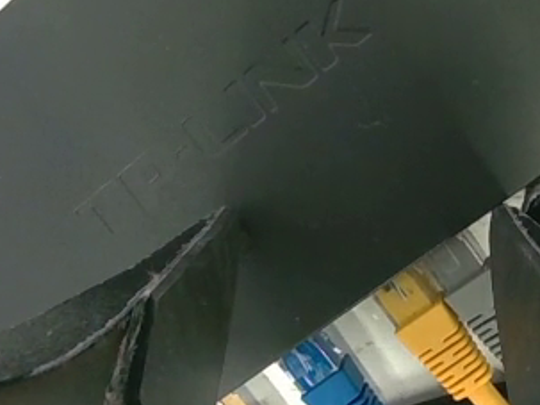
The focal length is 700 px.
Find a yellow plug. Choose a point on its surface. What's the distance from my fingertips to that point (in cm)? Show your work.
Where the fingertips would meet: at (360, 218), depth ≈ 14.9 cm
Yellow plug: at (432, 329), depth ≈ 15.6 cm
Ahead = object depth - fingertip depth = 15.6 - 14.9 = 0.7 cm
Right of the fingertips ≈ 1.6 cm
Down from the fingertips ≈ 2.5 cm
Total distance = √(ahead² + right² + down²) = √(0.7² + 1.6² + 2.5²) = 3.0 cm
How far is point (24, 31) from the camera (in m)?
0.153
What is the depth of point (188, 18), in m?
0.148
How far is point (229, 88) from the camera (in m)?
0.149
